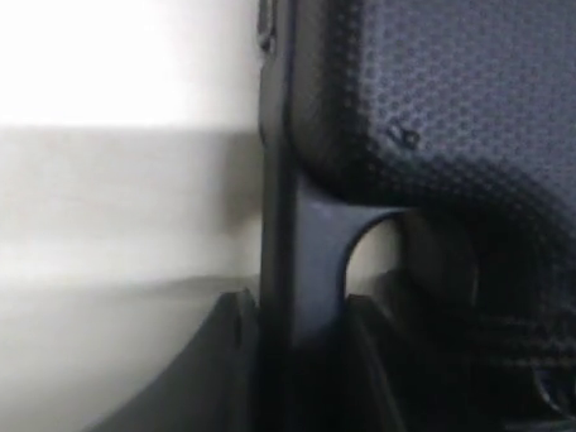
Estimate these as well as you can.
| depth of point x=132, y=350 | 14.1 centimetres |
| point x=161, y=192 depth (from camera) | 14.2 centimetres |
| point x=185, y=162 depth estimate | 14.2 centimetres |
| point x=276, y=403 or point x=53, y=278 in front | Point x=276, y=403 |
| camera depth of point x=61, y=150 | 13.4 centimetres |
| point x=225, y=262 depth estimate | 14.5 centimetres |
| real distance point x=225, y=262 to point x=161, y=192 | 2.2 centimetres |
| 3D distance between point x=53, y=278 and point x=276, y=403 | 7.6 centimetres |
